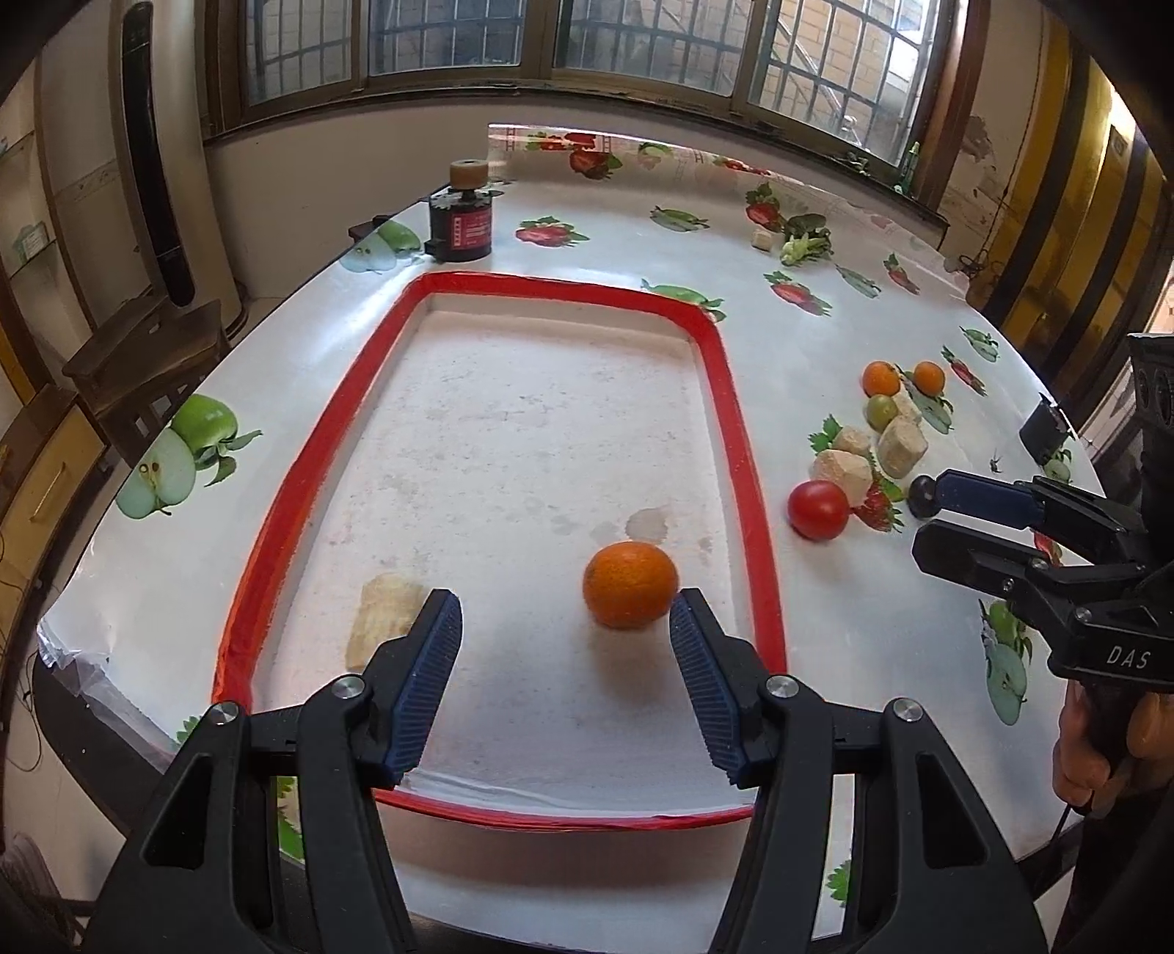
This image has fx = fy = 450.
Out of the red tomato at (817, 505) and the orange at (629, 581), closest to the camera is the orange.
